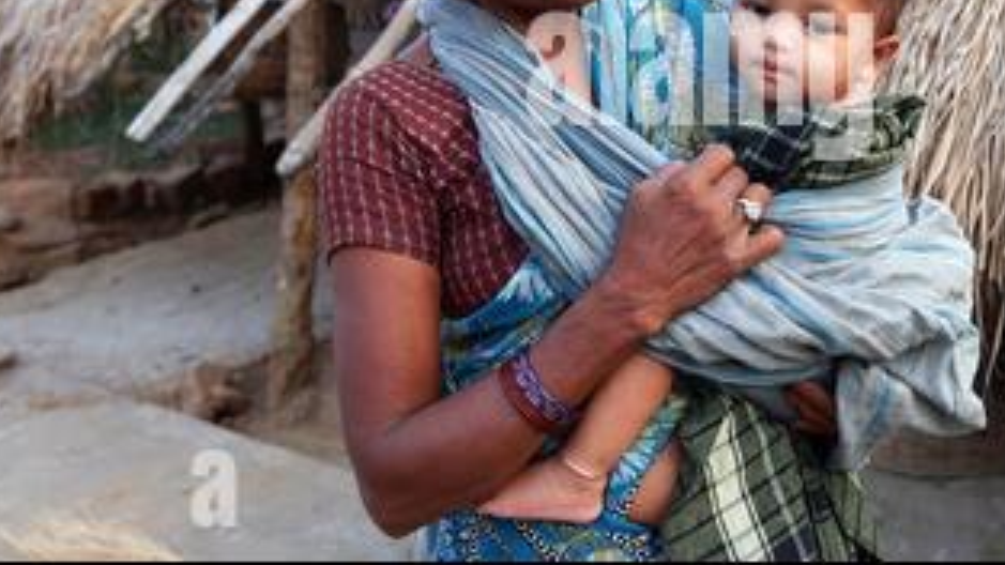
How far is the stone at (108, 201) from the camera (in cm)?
705.5
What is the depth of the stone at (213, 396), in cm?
501.6
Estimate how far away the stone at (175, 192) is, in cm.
729.7
